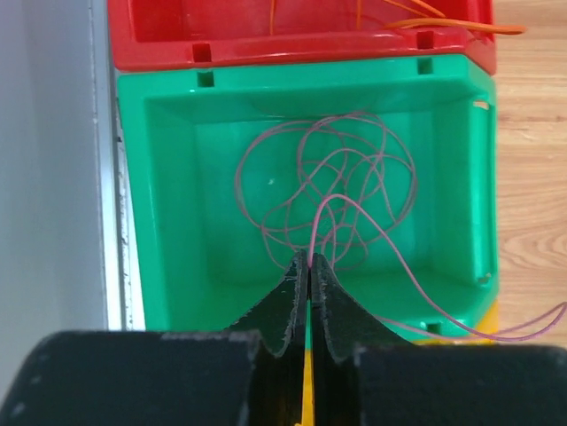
Which way the red bin at <315, 21> moves to reach the green plastic bin at <448, 239>, left or right in the image: right.
The green plastic bin at <448, 239> is the target; the vertical direction the red bin at <315, 21> needs to travel in the image is down.
